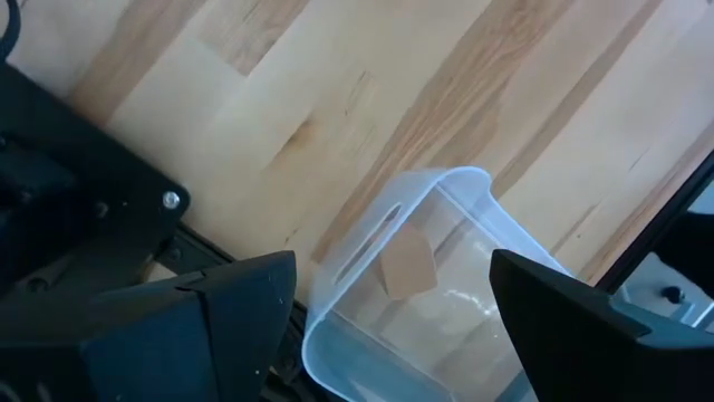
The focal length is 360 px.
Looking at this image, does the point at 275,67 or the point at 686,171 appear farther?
the point at 686,171

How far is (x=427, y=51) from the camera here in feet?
0.803

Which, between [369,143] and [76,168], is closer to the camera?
[76,168]

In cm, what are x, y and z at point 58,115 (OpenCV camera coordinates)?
(-16.1, -4.8, 19.1)

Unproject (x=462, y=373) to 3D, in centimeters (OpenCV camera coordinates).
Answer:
(8.6, 14.3, 30.4)

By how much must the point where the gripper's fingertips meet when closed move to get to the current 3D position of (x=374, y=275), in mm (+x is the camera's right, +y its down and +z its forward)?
(0, 33, 161)

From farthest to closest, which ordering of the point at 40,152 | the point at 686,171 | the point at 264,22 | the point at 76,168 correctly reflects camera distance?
the point at 686,171
the point at 264,22
the point at 76,168
the point at 40,152

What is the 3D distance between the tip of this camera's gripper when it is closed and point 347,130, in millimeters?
153

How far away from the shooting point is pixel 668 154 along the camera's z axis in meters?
0.302

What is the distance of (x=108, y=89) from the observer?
0.212 m

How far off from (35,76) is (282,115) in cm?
13.9

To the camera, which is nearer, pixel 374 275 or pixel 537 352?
pixel 537 352

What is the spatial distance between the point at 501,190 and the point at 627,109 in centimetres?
12.3

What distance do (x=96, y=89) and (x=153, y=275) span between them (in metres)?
0.116

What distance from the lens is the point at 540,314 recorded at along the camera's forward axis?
0.265 ft

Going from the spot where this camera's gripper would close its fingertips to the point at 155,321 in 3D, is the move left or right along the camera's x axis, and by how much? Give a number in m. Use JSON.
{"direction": "left", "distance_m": 0.038}

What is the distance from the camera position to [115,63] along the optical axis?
210 millimetres

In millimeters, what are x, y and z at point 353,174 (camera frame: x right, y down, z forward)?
(-5, -21, 252)

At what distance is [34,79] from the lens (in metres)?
0.204

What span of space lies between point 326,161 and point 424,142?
71mm

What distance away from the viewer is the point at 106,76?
21.1 cm

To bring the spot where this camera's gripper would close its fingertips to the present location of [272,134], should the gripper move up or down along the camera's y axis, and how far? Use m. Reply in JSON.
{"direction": "up", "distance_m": 0.065}

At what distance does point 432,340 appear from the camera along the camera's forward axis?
0.958 ft

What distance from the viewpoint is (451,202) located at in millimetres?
270

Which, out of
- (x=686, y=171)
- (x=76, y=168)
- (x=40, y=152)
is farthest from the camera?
(x=686, y=171)

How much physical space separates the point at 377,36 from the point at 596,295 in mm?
211

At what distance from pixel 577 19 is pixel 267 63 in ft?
0.736
